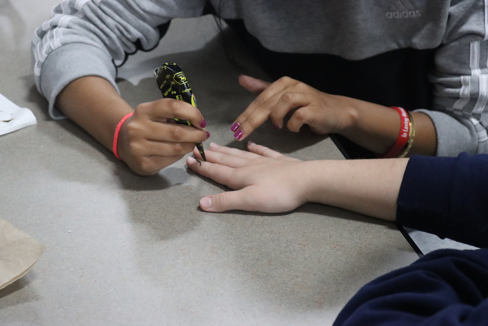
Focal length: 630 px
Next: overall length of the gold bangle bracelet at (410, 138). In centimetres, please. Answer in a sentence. The actual length of the gold bangle bracelet at (410, 138) is close to 6.3 centimetres.
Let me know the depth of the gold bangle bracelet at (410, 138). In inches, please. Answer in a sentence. The depth of the gold bangle bracelet at (410, 138) is 36.6 inches.
